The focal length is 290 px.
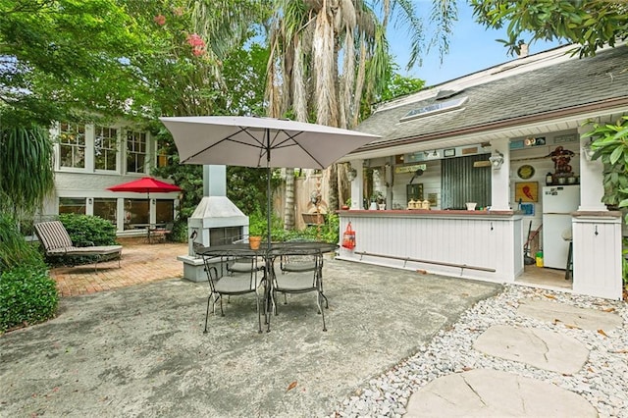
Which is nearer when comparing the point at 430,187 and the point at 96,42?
the point at 96,42

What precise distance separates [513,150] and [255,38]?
9.58 meters

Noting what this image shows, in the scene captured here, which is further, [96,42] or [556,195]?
[556,195]

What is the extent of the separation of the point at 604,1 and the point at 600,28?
485 mm

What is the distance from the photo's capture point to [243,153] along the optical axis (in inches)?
158

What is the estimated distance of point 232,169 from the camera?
10891 mm

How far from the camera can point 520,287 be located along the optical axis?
178 inches

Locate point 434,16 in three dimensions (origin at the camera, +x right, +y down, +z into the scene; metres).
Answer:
(2.47, -3.95, 5.98)

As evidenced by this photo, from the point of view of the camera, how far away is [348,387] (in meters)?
2.03

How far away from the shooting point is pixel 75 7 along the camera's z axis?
3580 millimetres

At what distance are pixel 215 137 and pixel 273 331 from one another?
2172mm

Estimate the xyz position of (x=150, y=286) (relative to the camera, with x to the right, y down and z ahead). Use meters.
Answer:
(-2.65, 1.25, 4.73)

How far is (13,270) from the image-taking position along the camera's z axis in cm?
362

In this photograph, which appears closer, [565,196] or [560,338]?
[560,338]

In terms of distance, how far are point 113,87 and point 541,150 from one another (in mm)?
9326

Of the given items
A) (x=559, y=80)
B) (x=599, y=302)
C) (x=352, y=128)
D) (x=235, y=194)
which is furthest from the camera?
(x=235, y=194)

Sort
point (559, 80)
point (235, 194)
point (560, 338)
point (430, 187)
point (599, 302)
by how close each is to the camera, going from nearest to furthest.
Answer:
point (560, 338) < point (599, 302) < point (559, 80) < point (430, 187) < point (235, 194)

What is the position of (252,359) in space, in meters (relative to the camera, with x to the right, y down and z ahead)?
(-0.51, 1.25, 2.42)

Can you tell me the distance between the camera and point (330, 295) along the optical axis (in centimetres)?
416

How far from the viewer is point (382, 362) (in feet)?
7.72

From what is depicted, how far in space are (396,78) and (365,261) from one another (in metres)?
9.97

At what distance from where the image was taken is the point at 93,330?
3027 millimetres

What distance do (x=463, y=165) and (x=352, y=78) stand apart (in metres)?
4.01
